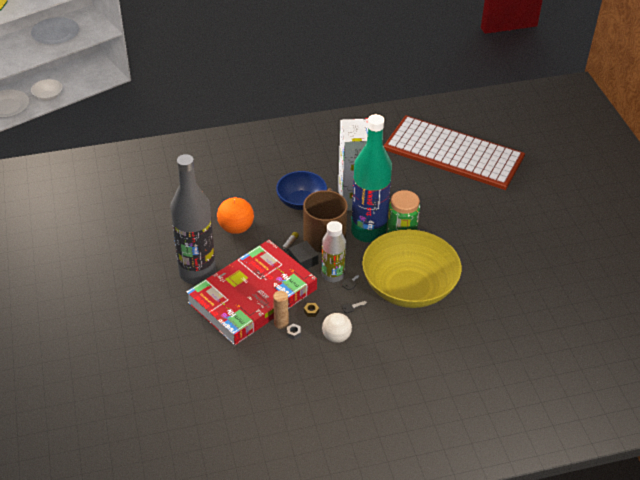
Judge whether the bowl near (298, 188) lies more than 10 feet away from the camera. Reply YES or NO.
Answer: NO
What's the length of the vector from the ball near (336, 327) to the bowl near (298, 188)?
Answer: 1.5 feet
Farther one, the spot at pixel (102, 356) or the keyboard near (455, 152)?
Answer: the keyboard near (455, 152)
